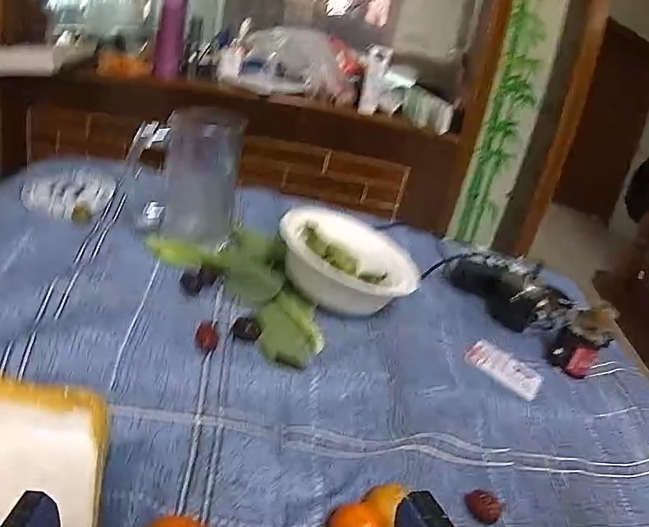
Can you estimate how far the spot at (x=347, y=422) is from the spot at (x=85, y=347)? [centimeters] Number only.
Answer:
21.6
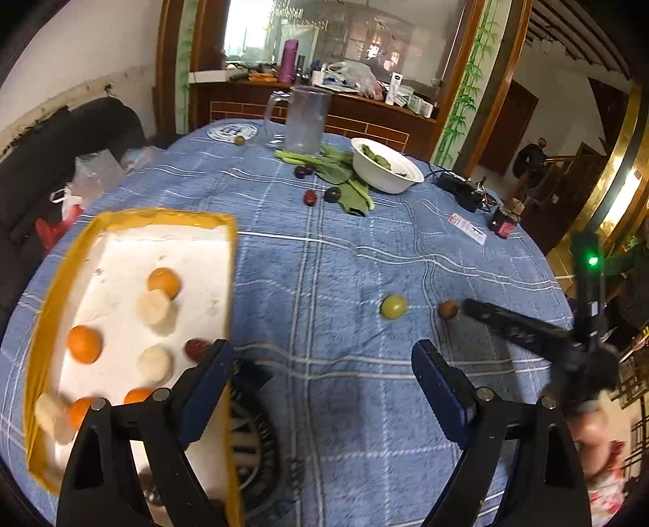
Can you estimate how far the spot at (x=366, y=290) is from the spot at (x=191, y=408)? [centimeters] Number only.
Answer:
22.0
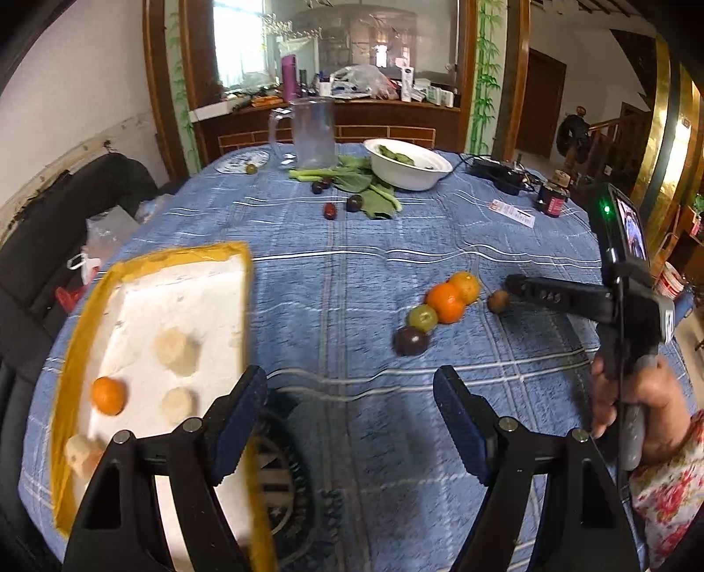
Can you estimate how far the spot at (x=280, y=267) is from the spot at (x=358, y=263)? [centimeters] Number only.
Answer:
8.4
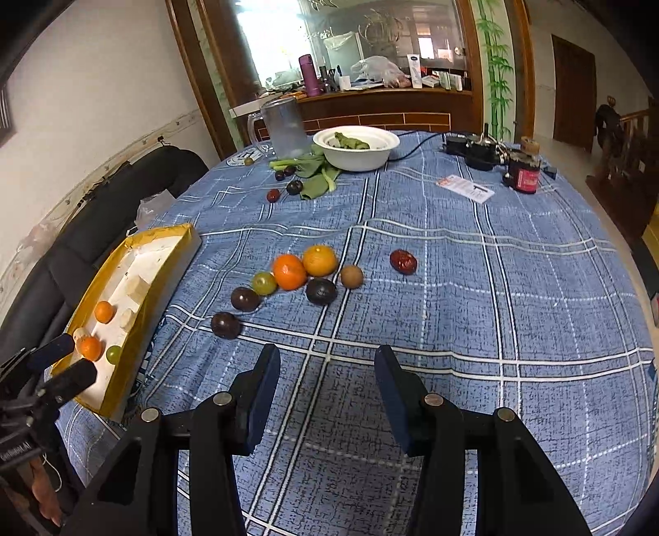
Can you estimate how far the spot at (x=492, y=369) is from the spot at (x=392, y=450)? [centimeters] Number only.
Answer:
9.6
